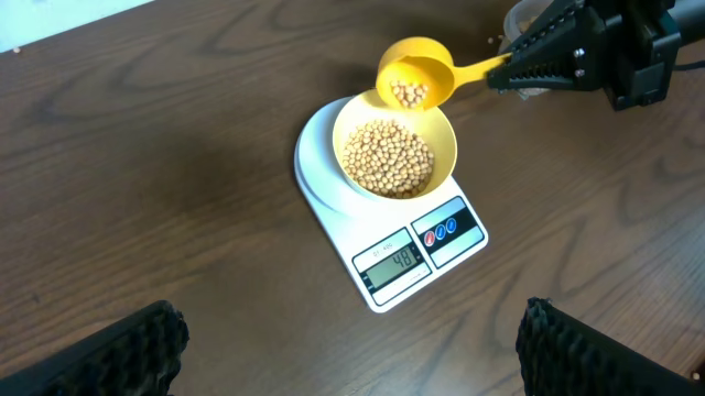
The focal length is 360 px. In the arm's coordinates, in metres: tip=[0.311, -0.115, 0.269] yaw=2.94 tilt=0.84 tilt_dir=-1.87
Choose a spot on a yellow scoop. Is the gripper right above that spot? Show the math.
Yellow scoop: at (416, 59)
Spot straight below the gripper: (321, 336)
Gap right in the picture ~ 0.062 m
Gap up in the picture ~ 0.202 m
Picture right, in the arm's axes = (cos(yaw), sin(yaw)) = (cos(2.94), sin(2.94)) = (-0.980, 0.200)
Picture up, in the arm's axes = (-sin(yaw), cos(yaw)) = (-0.200, -0.980)
Move = gap right * picture right + gap up * picture up = 0.062 * (-0.980, 0.200) + 0.202 * (-0.200, -0.980) = (-0.101, -0.186) m
Goal = tip + move = (0.311, -0.115) + (-0.101, -0.186) = (0.210, -0.301) m
Distance to move = sqrt((-0.101)**2 + (-0.186)**2) = 0.212 m
Lined up (within 0.02 m)? 0.212 >= 0.02, so no
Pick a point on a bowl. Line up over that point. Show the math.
Bowl: at (366, 109)
Spot straight below the gripper: (321, 336)
Gap right in the picture ~ 0.034 m
Gap up in the picture ~ 0.217 m
Picture right, in the arm's axes = (cos(yaw), sin(yaw)) = (cos(2.94), sin(2.94)) = (-0.980, 0.200)
Picture up, in the arm's axes = (-sin(yaw), cos(yaw)) = (-0.200, -0.980)
Move = gap right * picture right + gap up * picture up = 0.034 * (-0.980, 0.200) + 0.217 * (-0.200, -0.980) = (-0.077, -0.206) m
Goal = tip + move = (0.311, -0.115) + (-0.077, -0.206) = (0.234, -0.321) m
Distance to move = sqrt((-0.077)**2 + (-0.206)**2) = 0.220 m
Lined up already (within 0.02 m)? 0.220 >= 0.02, so no
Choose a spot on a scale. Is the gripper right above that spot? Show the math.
Scale: at (400, 245)
Spot straight below the gripper: (321, 336)
Gap right in the picture ~ 0.077 m
Gap up in the picture ~ 0.087 m
Picture right, in the arm's axes = (cos(yaw), sin(yaw)) = (cos(2.94), sin(2.94)) = (-0.980, 0.200)
Picture up, in the arm's axes = (-sin(yaw), cos(yaw)) = (-0.200, -0.980)
Move = gap right * picture right + gap up * picture up = 0.077 * (-0.980, 0.200) + 0.087 * (-0.200, -0.980) = (-0.093, -0.070) m
Goal = tip + move = (0.311, -0.115) + (-0.093, -0.070) = (0.218, -0.185) m
Distance to move = sqrt((-0.093)**2 + (-0.070)**2) = 0.116 m
Lined up (within 0.02 m)? 0.116 >= 0.02, so no
